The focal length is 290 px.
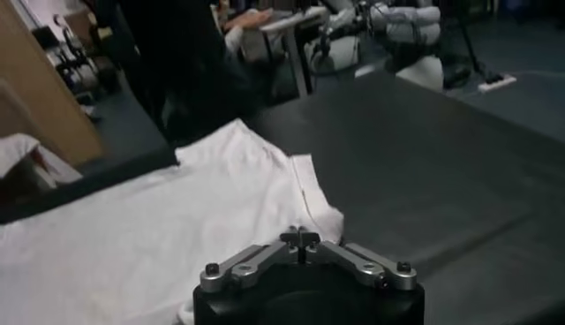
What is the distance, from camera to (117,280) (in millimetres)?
392

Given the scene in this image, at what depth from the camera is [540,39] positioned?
2335 mm

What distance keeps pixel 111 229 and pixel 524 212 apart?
22.94 inches

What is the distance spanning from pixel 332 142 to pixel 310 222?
191mm

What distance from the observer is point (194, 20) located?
90.8 cm

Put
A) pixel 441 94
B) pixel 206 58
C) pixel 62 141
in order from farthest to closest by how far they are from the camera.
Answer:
pixel 62 141
pixel 206 58
pixel 441 94

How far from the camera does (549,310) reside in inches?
9.63

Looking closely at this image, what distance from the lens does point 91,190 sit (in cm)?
60.5

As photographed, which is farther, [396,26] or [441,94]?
[396,26]

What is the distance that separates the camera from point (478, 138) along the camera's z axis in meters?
0.432

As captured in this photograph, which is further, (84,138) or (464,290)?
(84,138)

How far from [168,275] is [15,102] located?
7.071ft

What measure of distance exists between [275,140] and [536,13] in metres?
3.500

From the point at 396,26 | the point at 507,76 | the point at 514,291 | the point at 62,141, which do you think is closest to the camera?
the point at 514,291

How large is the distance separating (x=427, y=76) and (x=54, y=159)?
82.72 inches

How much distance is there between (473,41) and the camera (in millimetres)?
2642

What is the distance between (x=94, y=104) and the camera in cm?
425.0

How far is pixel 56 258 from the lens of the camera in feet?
1.510

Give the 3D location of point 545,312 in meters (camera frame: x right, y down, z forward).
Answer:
(0.221, 0.123, 0.244)

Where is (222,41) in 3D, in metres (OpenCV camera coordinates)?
(-0.216, -0.436, 1.002)

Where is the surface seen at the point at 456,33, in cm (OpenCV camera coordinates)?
(174.4, -135.2, 290.6)

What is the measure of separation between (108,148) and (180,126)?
150.8 cm

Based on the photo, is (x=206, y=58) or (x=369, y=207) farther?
(x=206, y=58)
